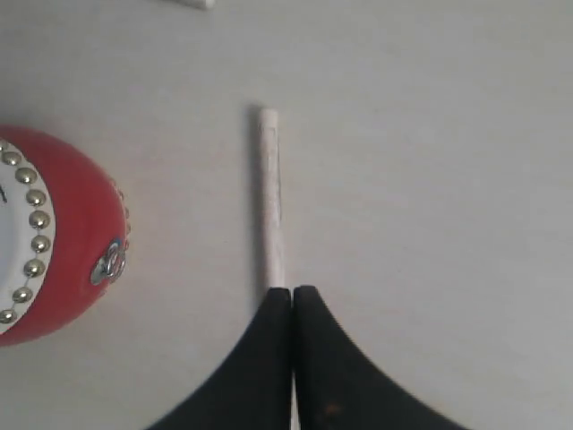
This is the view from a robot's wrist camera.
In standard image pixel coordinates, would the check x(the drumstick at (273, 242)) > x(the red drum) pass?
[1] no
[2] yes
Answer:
[2] yes
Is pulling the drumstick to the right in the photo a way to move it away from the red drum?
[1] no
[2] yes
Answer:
[2] yes
